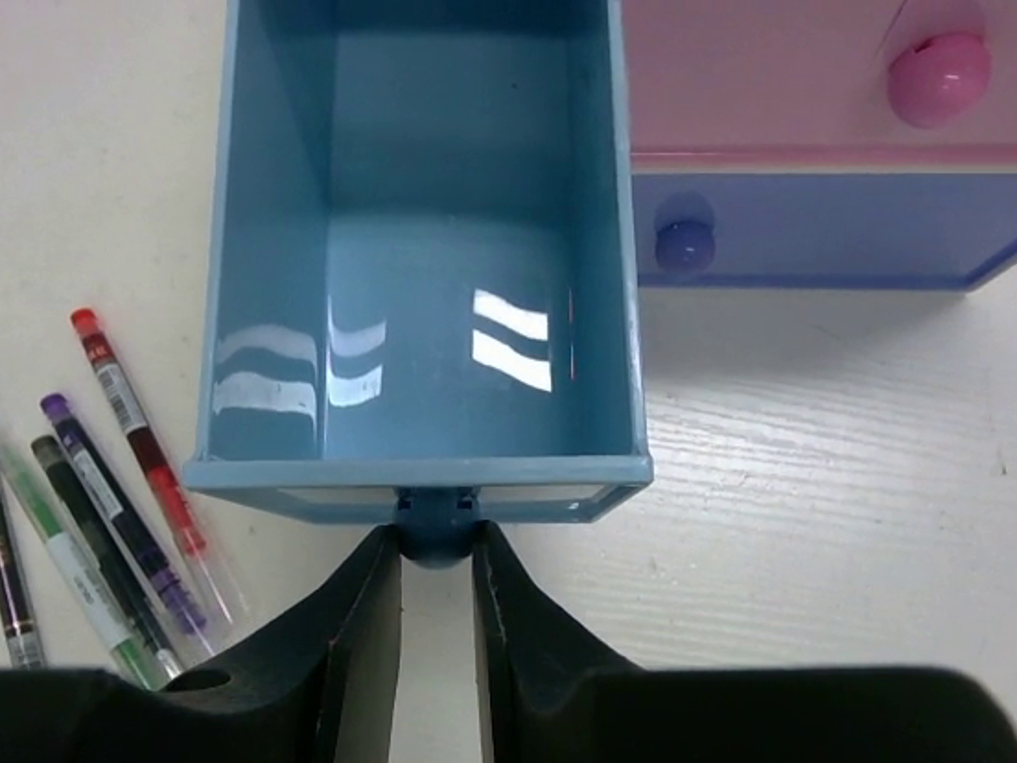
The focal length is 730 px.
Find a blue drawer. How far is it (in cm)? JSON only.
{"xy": [420, 312], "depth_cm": 16.7}
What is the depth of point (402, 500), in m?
0.14
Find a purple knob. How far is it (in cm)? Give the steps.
Pixel: (684, 249)
Opposite edges: (654, 247), (713, 247)
Size in the image = 713 - 654 = 59 px
Actual size ≈ 2.0 cm
Distance = focal length × actual size / size in the image = 730 × 2.0 / 59 = 24.7 cm
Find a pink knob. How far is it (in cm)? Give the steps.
Pixel: (942, 74)
Opposite edges: (918, 45), (962, 111)
Size in the image = √((962 - 918)² + (111 - 45)²) = 79 px
Actual size ≈ 1.7 cm
Distance = focal length × actual size / size in the image = 730 × 1.7 / 79 = 15.7 cm
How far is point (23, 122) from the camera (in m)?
0.32
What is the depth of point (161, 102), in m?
0.31
